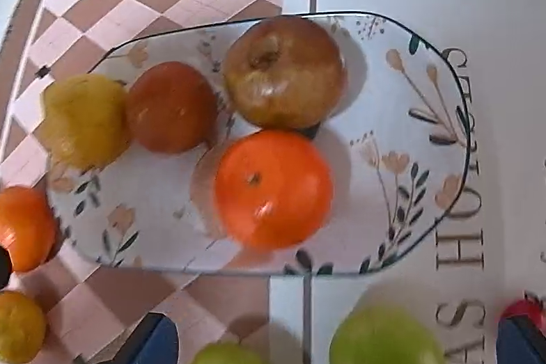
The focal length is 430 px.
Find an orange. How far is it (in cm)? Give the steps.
Pixel: (274, 190)
Edges: (273, 129), (273, 249)
Span in the image = 249 - 129 = 120 px
Physical span: about 6.0 cm
Depth = focal length * physical span / span in the image = 430 * 6.0 / 120 = 21.5 cm
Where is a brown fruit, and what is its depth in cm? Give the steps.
Pixel: (286, 74)
Edges: (227, 93), (340, 55)
Span in the image = sqrt((340 - 227)^2 + (93 - 55)^2) = 119 px
Physical span: about 6.1 cm
Depth = focal length * physical span / span in the image = 430 * 6.1 / 119 = 22.0 cm
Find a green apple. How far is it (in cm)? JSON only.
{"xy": [386, 360], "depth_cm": 18.7}
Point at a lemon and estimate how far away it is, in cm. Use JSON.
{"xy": [8, 325], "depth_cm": 21.9}
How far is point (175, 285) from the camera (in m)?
0.26
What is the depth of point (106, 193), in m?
0.27
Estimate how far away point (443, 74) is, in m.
0.23
